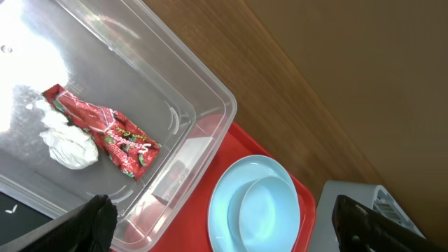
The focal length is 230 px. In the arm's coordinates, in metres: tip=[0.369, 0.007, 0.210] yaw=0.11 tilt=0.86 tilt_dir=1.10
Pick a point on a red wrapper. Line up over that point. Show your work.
Red wrapper: at (131, 149)
Going straight down, the gripper lands at: (125, 188)
Error right in the image ≈ 0.000 m
Error up in the image ≈ 0.046 m
Image right, in the arm's axes = (cos(yaw), sin(yaw)) = (cos(0.11), sin(0.11)) = (0.994, 0.110)
Image up, in the arm's axes = (-sin(yaw), cos(yaw)) = (-0.110, 0.994)
Move = error right × image right + error up × image up = 0.000 × (0.994, 0.110) + 0.046 × (-0.110, 0.994) = (-0.005, 0.046) m
Target = tip + move = (0.369, 0.007) + (-0.005, 0.046) = (0.364, 0.053) m
Length of the move = √((-0.005)² + 0.046²) = 0.046 m
Lined up to begin with (within 0.02 m)? 0.046 ≥ 0.02, so no
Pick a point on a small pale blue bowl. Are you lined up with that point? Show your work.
Small pale blue bowl: at (263, 213)
Going straight down, the gripper lands at: (125, 188)
Error right in the image ≈ 0.224 m
Error up in the image ≈ -0.044 m
Image right, in the arm's axes = (cos(yaw), sin(yaw)) = (cos(0.11), sin(0.11)) = (0.994, 0.110)
Image up, in the arm's axes = (-sin(yaw), cos(yaw)) = (-0.110, 0.994)
Move = error right × image right + error up × image up = 0.224 × (0.994, 0.110) + (-0.044) × (-0.110, 0.994) = (0.227, -0.019) m
Target = tip + move = (0.369, 0.007) + (0.227, -0.019) = (0.596, -0.012) m
Length of the move = √(0.227² + (-0.019)²) = 0.228 m
Lined up (within 0.02 m)? 0.228 ≥ 0.02, so no
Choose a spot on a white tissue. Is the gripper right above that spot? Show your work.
White tissue: at (73, 150)
Going straight down, the gripper lands at: (125, 188)
Error right in the image ≈ -0.058 m
Error up in the image ≈ 0.039 m
Image right, in the arm's axes = (cos(yaw), sin(yaw)) = (cos(0.11), sin(0.11)) = (0.994, 0.110)
Image up, in the arm's axes = (-sin(yaw), cos(yaw)) = (-0.110, 0.994)
Move = error right × image right + error up × image up = -0.058 × (0.994, 0.110) + 0.039 × (-0.110, 0.994) = (-0.062, 0.032) m
Target = tip + move = (0.369, 0.007) + (-0.062, 0.032) = (0.307, 0.039) m
Length of the move = √((-0.062)² + 0.032²) = 0.070 m
Lined up (within 0.02 m)? 0.070 ≥ 0.02, so no
